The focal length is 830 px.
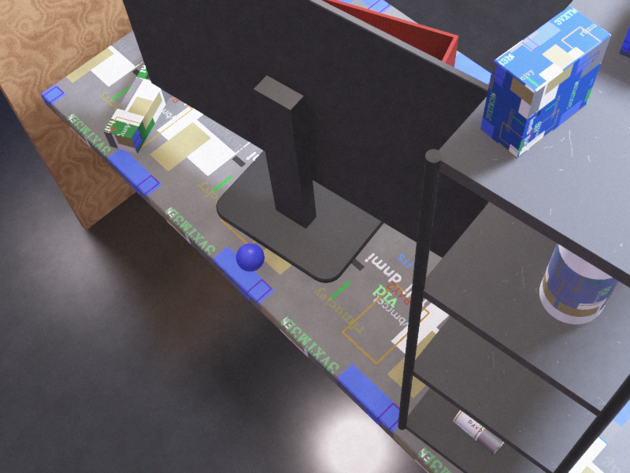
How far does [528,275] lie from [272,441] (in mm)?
1121

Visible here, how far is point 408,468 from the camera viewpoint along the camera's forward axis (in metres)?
1.67

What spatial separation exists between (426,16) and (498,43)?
21.5 centimetres

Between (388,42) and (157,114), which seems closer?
(388,42)

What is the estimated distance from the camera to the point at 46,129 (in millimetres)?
1691

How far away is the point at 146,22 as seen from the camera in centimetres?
107.4

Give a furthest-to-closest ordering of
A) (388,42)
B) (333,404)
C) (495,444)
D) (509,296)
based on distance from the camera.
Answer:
(333,404), (495,444), (388,42), (509,296)

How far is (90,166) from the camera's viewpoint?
1863 millimetres

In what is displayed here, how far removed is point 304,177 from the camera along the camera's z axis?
1.08m

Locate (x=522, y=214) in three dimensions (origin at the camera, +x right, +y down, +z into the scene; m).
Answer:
(0.129, -0.013, 0.515)

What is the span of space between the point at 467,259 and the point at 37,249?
149.7 centimetres

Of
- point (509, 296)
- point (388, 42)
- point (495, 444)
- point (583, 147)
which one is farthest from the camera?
point (495, 444)

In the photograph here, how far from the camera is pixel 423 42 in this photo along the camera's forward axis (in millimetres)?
1297

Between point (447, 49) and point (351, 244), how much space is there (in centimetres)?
36.1

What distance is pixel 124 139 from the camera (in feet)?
4.11

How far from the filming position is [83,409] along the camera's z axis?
1.77 meters

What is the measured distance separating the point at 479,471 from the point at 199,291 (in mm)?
1026

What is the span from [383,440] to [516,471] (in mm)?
730

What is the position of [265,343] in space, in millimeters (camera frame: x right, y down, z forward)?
(-109, 236, 1825)

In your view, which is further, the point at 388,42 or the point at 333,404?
the point at 333,404

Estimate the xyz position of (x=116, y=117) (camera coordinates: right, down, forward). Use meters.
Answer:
(-0.304, -0.181, 1.263)

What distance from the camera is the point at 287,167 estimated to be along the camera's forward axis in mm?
1066
